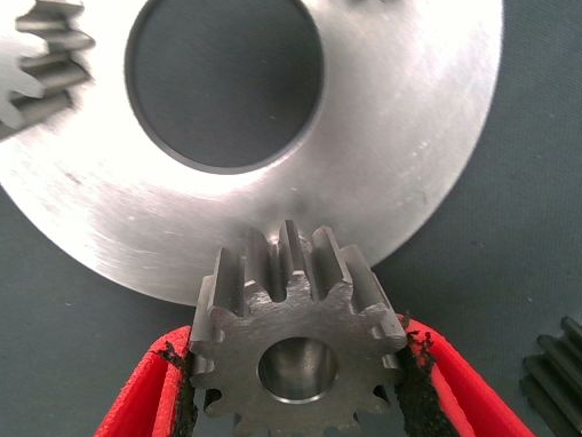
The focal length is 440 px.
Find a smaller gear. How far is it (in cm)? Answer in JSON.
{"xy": [296, 350], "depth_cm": 9.0}
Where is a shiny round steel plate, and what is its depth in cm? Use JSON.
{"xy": [397, 118], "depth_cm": 11.4}
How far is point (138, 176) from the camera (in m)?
0.120
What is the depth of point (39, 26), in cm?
8.8
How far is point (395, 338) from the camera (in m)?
0.080
